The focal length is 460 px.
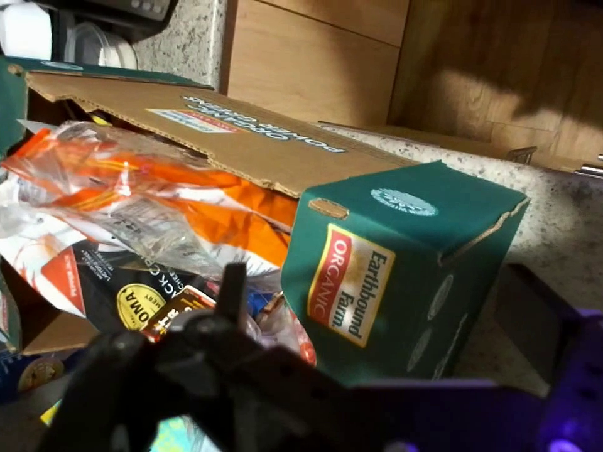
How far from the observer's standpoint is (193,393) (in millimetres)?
115

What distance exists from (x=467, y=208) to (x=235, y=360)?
327 mm

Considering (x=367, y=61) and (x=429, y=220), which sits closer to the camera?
(x=429, y=220)

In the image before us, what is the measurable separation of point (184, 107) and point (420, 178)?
0.285 meters

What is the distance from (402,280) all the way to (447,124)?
119.2 centimetres

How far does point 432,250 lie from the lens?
0.918ft

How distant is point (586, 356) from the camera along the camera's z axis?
0.322 feet

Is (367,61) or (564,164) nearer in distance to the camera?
(564,164)

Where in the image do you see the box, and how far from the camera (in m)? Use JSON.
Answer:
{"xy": [254, 154], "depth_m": 0.399}

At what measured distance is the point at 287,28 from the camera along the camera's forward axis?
0.906m

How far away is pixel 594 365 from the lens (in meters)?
0.095

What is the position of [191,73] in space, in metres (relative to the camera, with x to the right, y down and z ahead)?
(-0.186, -0.259, 0.777)

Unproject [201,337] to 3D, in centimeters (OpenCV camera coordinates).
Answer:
(-2.4, 2.7, 11.0)

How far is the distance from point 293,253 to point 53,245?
430mm

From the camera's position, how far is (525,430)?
0.084 metres

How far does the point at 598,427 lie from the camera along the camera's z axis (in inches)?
3.00

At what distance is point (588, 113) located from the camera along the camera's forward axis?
117.6 centimetres

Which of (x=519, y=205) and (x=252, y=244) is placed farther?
(x=519, y=205)
